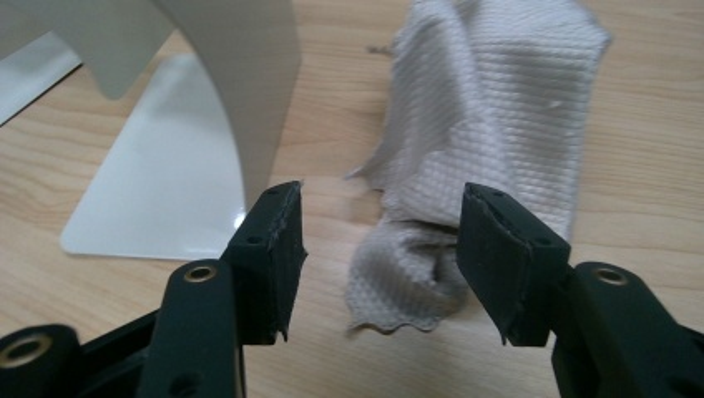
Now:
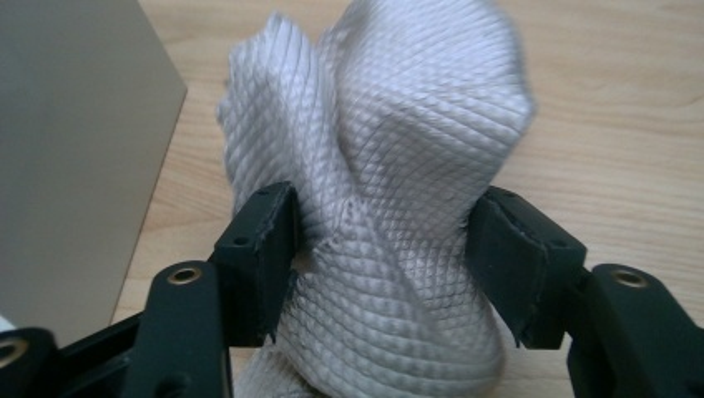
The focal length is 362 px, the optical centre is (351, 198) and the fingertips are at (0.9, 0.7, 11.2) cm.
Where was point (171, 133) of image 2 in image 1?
[292, 87]
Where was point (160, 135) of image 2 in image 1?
[284, 87]
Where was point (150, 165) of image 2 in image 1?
[277, 107]
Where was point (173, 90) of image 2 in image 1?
[293, 58]
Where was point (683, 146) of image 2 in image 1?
[689, 107]
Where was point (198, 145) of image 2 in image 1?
[314, 94]
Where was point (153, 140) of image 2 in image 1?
[280, 90]
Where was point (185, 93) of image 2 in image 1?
[300, 61]
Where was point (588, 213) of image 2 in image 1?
[615, 147]
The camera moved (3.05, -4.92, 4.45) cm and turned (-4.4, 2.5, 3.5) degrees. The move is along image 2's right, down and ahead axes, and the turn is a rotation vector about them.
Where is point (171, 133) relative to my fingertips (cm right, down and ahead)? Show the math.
Same point in image 1: (292, 87)
Lens distortion: small
Corrected for the turn = (292, 87) rotated by (4.4, -2.5, -3.5) degrees = (266, 59)
Disparity in x = 266 - 171 = 95 px
Pixels from centre = 266 - 351 = -85 px
Depth = (focal length * move right - pixels from centre * move ahead) / disparity = (362 * 3.05 - (-85) * 4.45) / 95 = (1104.1 - (-378.25)) / 95 = 1482.35 / 95 = 15.6 cm
Right of the camera = (x - centre x) * depth / focal length = (171 - 351) * 15.6 / 362 = -7.8 cm
Down from the camera = (y - centre y) * depth / focal length = (133 - 198) * 15.6 / 362 = -2.8 cm
From the fingertips = (right, down, depth) - fingertips = (-7.8, -2.8, 15.6) - (0.9, 0.7, 11.2) = (-8.7, -3.5, 4.4) cm
Would closing now pinch that exact spot? no
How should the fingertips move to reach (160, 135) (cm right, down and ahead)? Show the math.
Same point in image 1: (284, 87)
Lens distortion: small
Corrected for the turn = (284, 87) rotated by (4.4, -2.5, -3.5) degrees = (258, 60)
Disparity in x = 258 - 160 = 98 px
Pixels from centre = 258 - 351 = -93 px
Depth = (focal length * move right - pixels from centre * move ahead) / disparity = (362 * 3.05 - (-93) * 4.45) / 98 = (1104.1 - (-413.85)) / 98 = 1517.95 / 98 = 15.5 cm
Right of the camera = (x - centre x) * depth / focal length = (160 - 351) * 15.5 / 362 = -8.2 cm
Down from the camera = (y - centre y) * depth / focal length = (135 - 198) * 15.5 / 362 = -2.7 cm
From the fingertips = (right, down, depth) - fingertips = (-8.2, -2.7, 15.5) - (0.9, 0.7, 11.2) = (-9.1, -3.4, 4.3) cm
Would closing now pinch that exact spot? no
